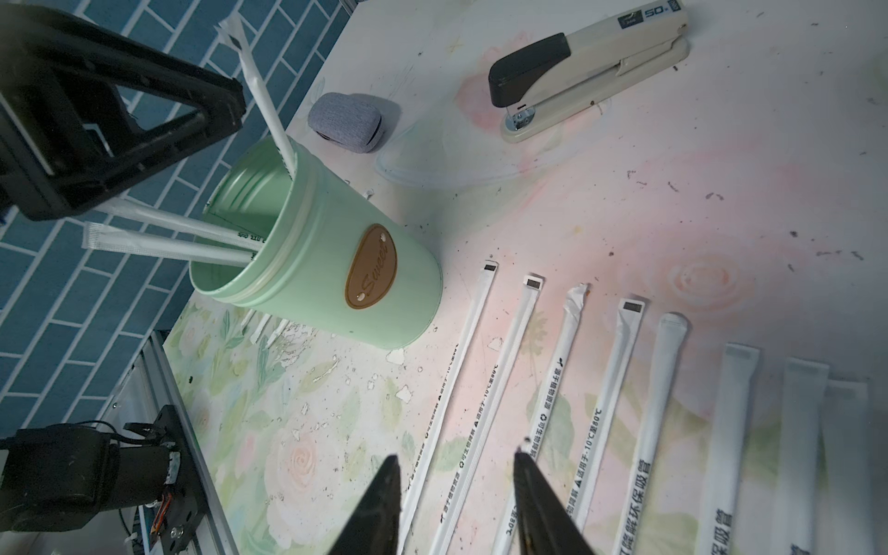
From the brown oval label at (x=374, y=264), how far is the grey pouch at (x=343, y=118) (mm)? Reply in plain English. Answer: About 299 mm apart.
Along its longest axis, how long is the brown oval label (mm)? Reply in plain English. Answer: 56 mm end to end.
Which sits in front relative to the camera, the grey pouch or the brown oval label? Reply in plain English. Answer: The nearer one is the brown oval label.
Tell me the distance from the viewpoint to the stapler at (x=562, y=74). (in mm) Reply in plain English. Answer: Close to 255 mm.
